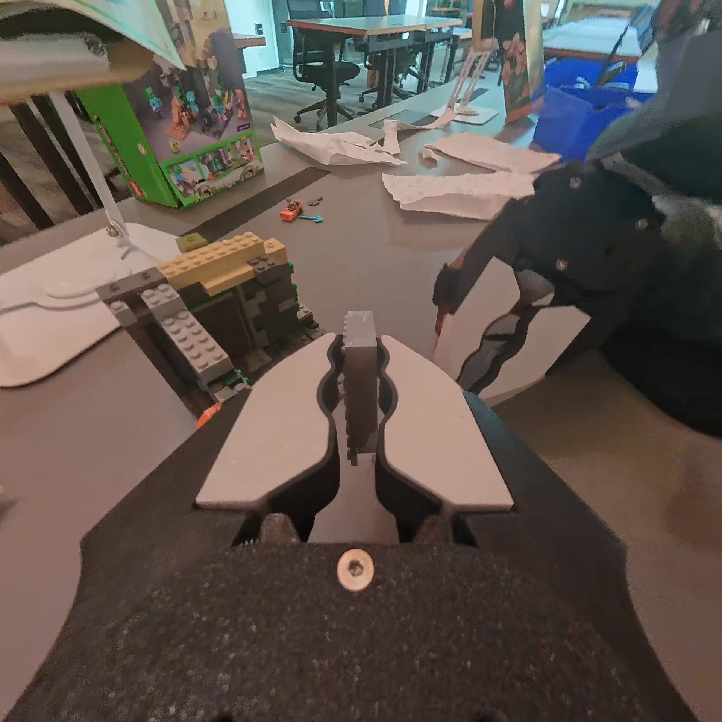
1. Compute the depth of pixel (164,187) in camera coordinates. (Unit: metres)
0.404 m.
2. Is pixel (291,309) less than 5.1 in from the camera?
No.
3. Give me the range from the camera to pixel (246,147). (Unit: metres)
0.489 m.
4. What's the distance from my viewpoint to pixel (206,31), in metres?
0.384 m.
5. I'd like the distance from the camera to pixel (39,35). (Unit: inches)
8.1 in.
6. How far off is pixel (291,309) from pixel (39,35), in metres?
0.245 m.
